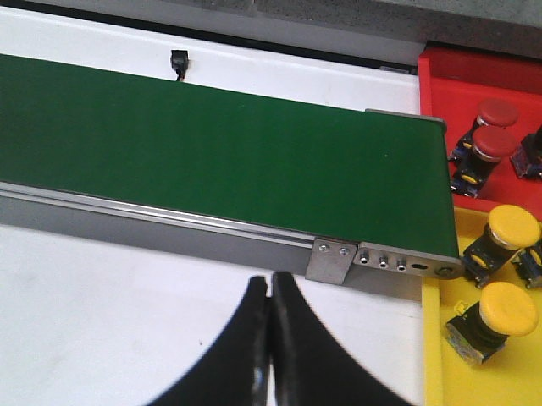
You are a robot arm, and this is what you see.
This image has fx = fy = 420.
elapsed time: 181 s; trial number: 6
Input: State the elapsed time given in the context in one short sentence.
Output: The elapsed time is 181 s.
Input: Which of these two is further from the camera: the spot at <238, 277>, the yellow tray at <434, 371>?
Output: spot at <238, 277>
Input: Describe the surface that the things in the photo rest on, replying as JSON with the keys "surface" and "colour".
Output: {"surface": "smooth flat tabletop", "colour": "white"}
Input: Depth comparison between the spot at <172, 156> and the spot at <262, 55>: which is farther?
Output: spot at <262, 55>
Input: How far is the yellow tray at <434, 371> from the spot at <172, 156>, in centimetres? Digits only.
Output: 26.3
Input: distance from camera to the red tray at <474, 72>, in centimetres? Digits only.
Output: 53.3
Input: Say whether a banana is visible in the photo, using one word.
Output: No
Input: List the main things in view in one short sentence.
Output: There is a long green-topped metal device, a red tray and a yellow tray holding round-topped parts, and a dark gripper.
